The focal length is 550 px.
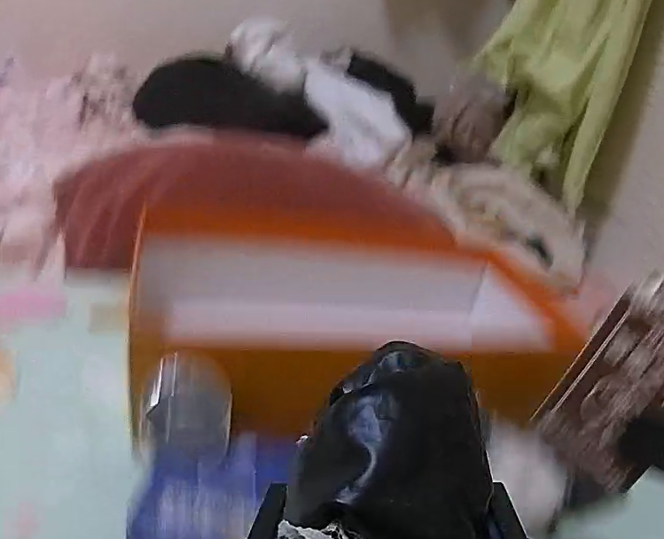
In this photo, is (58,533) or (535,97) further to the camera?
(535,97)

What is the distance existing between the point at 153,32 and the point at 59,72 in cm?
25.8

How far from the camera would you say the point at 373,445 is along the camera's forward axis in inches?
3.29

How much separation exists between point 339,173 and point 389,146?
603mm

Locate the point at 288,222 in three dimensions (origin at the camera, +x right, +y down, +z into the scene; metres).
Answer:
(-0.027, -0.030, 0.342)

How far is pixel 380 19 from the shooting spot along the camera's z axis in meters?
1.331

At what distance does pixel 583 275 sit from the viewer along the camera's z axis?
0.948 meters

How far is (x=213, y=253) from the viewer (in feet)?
1.097

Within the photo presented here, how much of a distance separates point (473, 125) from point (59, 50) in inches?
40.76

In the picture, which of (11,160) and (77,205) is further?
(11,160)

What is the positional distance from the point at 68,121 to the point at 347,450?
1.026 meters

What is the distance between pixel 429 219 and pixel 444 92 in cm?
110.8

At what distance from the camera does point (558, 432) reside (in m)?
0.147

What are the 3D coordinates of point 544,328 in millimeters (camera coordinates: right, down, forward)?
(129, 34, 313)

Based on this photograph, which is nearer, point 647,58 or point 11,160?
point 11,160

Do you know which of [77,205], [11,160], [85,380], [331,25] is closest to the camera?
[85,380]

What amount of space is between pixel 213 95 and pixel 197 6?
403mm

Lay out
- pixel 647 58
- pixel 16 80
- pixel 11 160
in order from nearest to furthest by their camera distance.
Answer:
pixel 11 160 → pixel 647 58 → pixel 16 80

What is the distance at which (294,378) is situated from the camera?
24.0 cm

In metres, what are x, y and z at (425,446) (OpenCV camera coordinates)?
(0.016, 0.030, 0.089)

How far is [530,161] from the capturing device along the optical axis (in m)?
1.070

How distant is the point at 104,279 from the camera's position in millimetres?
358

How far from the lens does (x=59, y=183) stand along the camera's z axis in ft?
1.710
